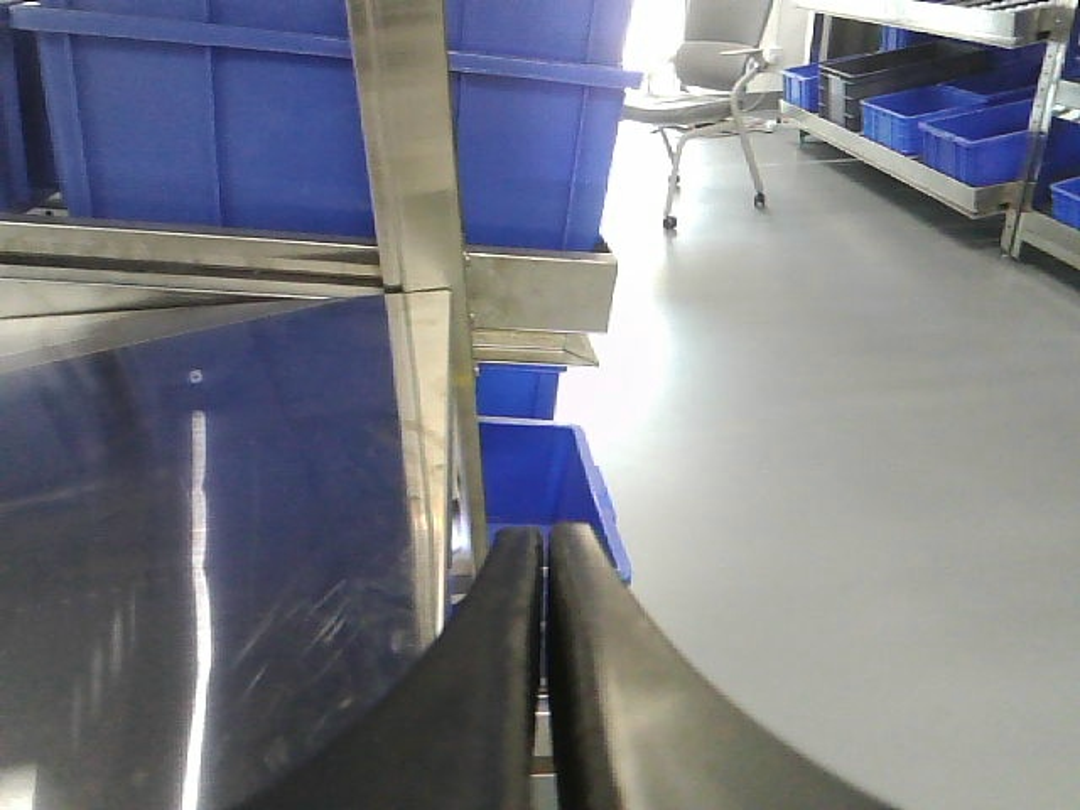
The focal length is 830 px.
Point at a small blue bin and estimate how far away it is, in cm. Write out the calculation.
Position in the image: (976, 147)
Endpoints: (923, 157), (1026, 139)
Size in pixels = sqrt((1026 - 923)^2 + (157 - 139)^2) = 105 px
True size: about 37.4 cm
Distance = focal length * true size / size in pixels = 830 * 37.4 / 105 = 295.6 cm
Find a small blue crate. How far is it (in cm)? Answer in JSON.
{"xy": [890, 117], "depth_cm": 346.0}
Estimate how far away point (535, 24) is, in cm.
68.1
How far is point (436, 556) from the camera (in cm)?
37.5
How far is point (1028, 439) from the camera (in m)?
1.912
